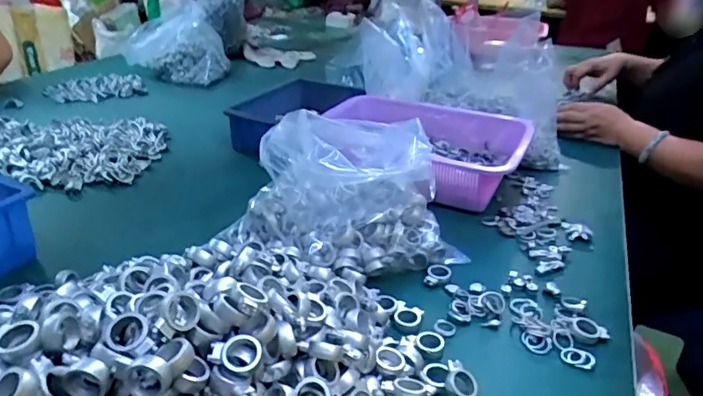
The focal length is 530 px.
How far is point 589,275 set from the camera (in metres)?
0.575

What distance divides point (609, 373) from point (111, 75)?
1104 millimetres

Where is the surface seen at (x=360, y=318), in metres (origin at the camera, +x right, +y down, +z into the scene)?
(0.007, 0.098, 0.432)

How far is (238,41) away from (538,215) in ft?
3.369

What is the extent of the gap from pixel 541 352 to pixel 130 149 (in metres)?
0.656

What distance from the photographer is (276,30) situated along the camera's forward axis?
1.736 m

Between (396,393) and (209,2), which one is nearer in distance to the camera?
(396,393)

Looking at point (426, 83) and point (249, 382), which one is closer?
point (249, 382)

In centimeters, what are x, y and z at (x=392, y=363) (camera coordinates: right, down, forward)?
(3.4, 13.5, 43.5)

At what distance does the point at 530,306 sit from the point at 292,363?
0.857ft

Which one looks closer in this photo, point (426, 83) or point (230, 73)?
point (426, 83)

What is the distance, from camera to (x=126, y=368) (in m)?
0.307

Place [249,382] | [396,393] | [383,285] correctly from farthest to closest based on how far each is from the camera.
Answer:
[383,285]
[396,393]
[249,382]

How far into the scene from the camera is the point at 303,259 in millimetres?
522

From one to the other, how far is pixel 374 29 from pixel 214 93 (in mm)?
450

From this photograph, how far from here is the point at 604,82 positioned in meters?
0.999

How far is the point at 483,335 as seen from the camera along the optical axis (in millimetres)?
499

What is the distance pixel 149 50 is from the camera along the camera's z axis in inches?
46.20

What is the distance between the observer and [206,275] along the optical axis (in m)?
0.419

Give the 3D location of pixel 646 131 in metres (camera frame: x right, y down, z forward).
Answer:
(0.447, -0.100, 0.802)

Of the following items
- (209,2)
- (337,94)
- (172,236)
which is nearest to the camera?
(172,236)

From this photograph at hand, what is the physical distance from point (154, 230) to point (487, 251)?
44.0 centimetres

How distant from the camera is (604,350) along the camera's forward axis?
0.475 m
